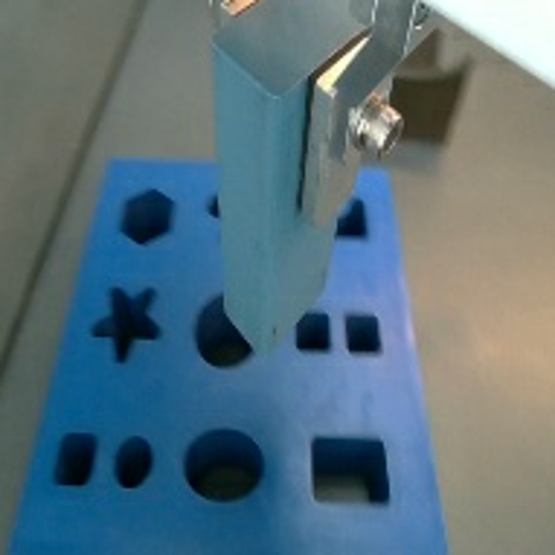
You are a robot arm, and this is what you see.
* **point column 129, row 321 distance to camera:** 12.1in.
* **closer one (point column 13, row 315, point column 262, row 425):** Point column 262, row 425.
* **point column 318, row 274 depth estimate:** 7.6in.
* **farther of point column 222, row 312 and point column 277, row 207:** Point column 222, row 312.
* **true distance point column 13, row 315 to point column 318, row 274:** 10.6in.
